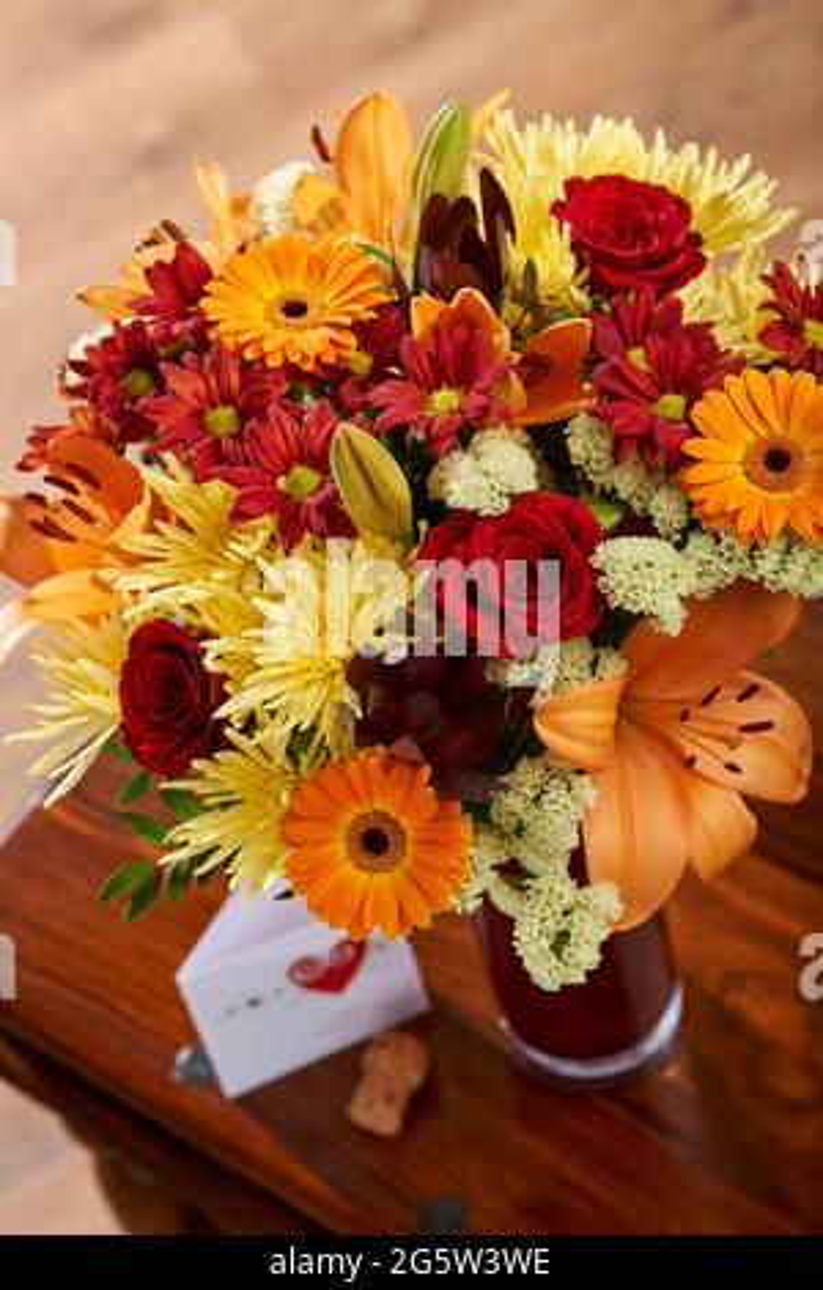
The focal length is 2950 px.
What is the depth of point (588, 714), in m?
0.98
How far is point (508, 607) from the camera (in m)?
0.95
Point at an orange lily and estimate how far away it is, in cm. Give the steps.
Pixel: (684, 747)
Edges: (621, 926), (761, 588)
Size in the image = sqrt((761 - 621)^2 + (926 - 588)^2) = 366 px
Actual size ≈ 12.8 cm
Depth = focal length * actual size / size in the image = 2950 * 12.8 / 366 = 103.2 cm
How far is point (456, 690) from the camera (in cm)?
98.1
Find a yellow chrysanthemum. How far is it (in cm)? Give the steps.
Pixel: (651, 163)
Edges: (489, 127), (794, 215)
Size in the image = sqrt((794 - 489)^2 + (215 - 127)^2) = 317 px
Actual size ≈ 11.5 cm
Depth = focal length * actual size / size in the image = 2950 * 11.5 / 317 = 107.0 cm
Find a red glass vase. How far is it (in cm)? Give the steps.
Pixel: (588, 1011)
Edges: (495, 992), (678, 1022)
Size in the image = sqrt((678 - 495)^2 + (1022 - 992)^2) = 185 px
Actual size ≈ 7.7 cm
Depth = focal length * actual size / size in the image = 2950 * 7.7 / 185 = 122.8 cm
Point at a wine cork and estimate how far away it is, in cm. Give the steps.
Pixel: (388, 1082)
Edges: (368, 1132), (404, 1033)
Size in the image = sqrt((404 - 368)^2 + (1132 - 1033)^2) = 105 px
Actual size ≈ 4.5 cm
Depth = focal length * actual size / size in the image = 2950 * 4.5 / 105 = 126.4 cm
